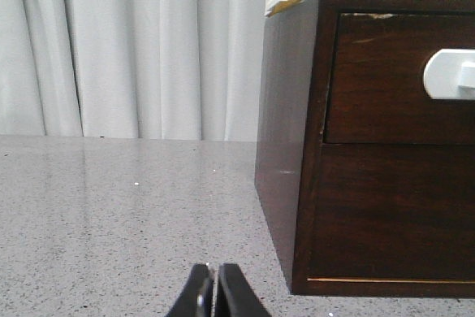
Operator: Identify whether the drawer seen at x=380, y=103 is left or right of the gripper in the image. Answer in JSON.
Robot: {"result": "right"}
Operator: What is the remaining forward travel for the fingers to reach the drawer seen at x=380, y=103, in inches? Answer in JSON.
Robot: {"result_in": 6.2}
